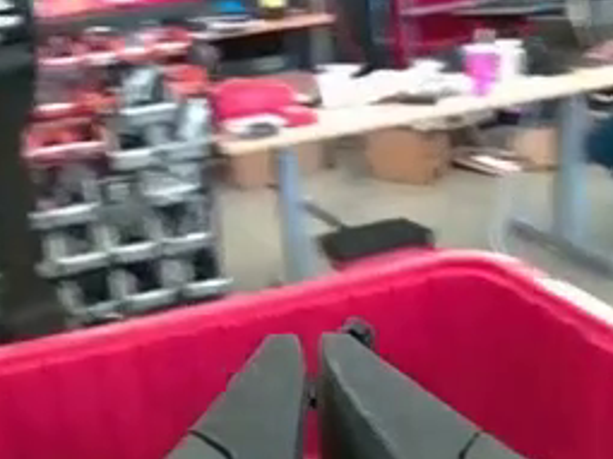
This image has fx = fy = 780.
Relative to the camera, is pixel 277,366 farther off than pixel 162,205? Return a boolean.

False

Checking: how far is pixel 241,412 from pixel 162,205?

I get 2.27 meters.

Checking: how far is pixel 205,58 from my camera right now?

I'd say 2.36 meters.

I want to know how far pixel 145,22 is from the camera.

2.20 meters from the camera.

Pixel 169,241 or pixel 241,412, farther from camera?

Looks like pixel 169,241.

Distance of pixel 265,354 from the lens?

I'd say 0.10 meters.

